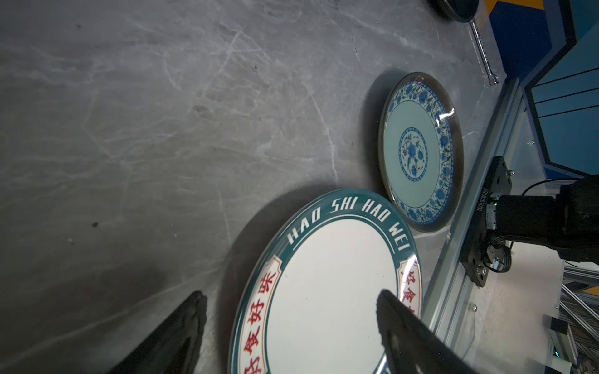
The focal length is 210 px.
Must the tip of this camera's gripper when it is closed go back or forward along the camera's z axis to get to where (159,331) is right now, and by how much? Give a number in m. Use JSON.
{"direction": "back", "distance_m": 0.027}

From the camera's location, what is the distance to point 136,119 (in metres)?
0.106

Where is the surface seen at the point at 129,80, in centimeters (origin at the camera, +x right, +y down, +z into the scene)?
(-8.2, -4.9, 10.5)

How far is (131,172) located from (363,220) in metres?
0.162

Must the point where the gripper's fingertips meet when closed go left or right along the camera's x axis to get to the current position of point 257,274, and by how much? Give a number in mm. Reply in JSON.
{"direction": "left", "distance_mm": 18}

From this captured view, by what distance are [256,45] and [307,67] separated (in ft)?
0.134

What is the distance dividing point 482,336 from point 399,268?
0.248 meters

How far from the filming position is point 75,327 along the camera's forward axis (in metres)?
0.093

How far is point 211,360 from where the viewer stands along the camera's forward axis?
12.3cm

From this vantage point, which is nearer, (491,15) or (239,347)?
(239,347)

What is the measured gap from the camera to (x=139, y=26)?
0.108 meters

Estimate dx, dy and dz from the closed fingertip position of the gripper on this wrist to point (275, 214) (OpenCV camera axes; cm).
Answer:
(-1.1, -3.1, 5.1)

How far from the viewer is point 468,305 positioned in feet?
0.944

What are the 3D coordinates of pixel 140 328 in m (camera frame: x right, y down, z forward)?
(-0.076, 0.068, 0.105)

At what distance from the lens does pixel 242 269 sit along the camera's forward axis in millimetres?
133

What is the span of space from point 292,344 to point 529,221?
340 millimetres

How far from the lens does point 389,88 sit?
0.702 feet

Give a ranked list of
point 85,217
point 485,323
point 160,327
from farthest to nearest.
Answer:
point 485,323
point 85,217
point 160,327

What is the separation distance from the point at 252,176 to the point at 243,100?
0.151 feet

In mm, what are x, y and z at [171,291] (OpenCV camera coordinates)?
(-64, 54, 112)

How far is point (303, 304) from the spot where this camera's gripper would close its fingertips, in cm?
6.3

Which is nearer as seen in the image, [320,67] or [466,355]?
[320,67]

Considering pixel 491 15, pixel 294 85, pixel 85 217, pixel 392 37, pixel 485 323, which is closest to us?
pixel 85 217

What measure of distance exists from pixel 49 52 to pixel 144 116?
40 mm

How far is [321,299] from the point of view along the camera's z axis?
159 millimetres

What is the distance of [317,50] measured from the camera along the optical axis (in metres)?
0.167
